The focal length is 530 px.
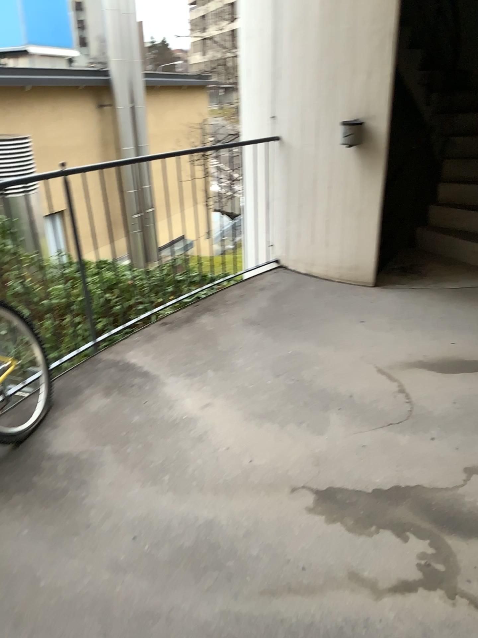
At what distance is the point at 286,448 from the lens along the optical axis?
2.20 m

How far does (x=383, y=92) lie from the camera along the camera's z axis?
3434 millimetres

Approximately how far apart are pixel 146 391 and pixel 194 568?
1.12 meters

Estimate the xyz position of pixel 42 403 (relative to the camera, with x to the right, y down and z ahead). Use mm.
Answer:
(-922, 432, 2490)

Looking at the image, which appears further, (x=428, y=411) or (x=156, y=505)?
(x=428, y=411)

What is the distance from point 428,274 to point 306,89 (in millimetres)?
1720

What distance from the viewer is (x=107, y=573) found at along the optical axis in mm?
1640

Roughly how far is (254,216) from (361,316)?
56.0 inches

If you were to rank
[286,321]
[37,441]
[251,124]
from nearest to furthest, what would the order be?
[37,441] < [286,321] < [251,124]

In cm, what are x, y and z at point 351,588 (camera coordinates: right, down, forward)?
(34, 82, 158)

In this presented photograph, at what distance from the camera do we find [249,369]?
9.28 ft

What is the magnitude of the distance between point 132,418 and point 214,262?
1774 mm

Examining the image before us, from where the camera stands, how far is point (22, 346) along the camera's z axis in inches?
102

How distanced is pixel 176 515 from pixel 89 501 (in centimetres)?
34

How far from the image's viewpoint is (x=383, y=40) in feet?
10.9

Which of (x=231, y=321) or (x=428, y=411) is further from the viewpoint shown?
(x=231, y=321)

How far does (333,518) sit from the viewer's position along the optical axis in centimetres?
183

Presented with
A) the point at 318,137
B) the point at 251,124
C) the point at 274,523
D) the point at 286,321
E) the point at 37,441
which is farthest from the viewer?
the point at 251,124

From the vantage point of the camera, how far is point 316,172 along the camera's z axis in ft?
12.6

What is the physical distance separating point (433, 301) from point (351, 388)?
1391 millimetres

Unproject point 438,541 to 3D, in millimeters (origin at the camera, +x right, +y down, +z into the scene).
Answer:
(658, 751, 1736)

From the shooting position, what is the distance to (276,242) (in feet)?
14.1

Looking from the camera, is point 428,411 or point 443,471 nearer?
point 443,471
